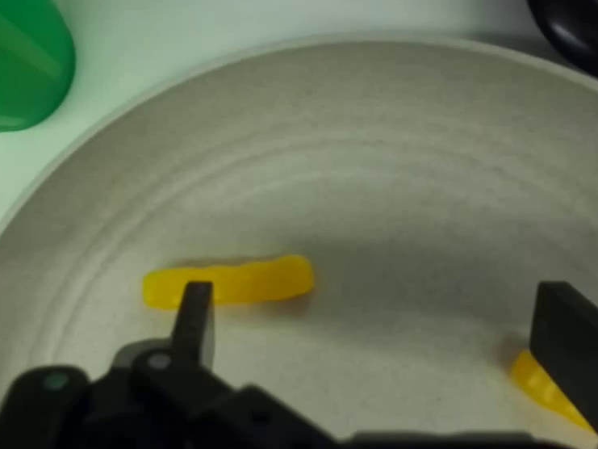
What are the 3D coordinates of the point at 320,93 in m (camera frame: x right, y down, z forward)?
(0.006, -0.040, 0.181)

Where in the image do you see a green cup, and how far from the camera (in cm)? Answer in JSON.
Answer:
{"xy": [11, 55], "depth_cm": 16.2}

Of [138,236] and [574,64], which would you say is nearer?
[574,64]

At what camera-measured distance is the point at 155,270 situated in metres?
0.20

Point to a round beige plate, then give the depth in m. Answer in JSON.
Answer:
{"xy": [382, 88], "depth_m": 0.179}

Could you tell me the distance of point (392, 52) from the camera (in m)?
0.17

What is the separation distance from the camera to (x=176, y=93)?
17.2 cm

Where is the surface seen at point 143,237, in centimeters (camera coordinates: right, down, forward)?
(-5.2, 0.4, 19.4)

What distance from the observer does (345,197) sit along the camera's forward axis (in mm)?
189

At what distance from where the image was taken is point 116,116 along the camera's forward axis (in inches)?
6.70

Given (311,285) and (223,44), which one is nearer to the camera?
(311,285)

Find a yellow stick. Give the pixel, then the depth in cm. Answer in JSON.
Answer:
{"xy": [261, 279], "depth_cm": 18.3}

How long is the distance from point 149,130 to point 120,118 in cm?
1.1

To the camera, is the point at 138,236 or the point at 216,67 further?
the point at 138,236

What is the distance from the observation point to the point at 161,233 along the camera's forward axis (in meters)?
0.19

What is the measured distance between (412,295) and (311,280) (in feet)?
0.10

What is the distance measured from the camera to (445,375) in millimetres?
183

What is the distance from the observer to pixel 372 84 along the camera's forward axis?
178 millimetres

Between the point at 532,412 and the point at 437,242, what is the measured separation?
5.6cm

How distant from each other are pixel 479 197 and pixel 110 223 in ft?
0.39
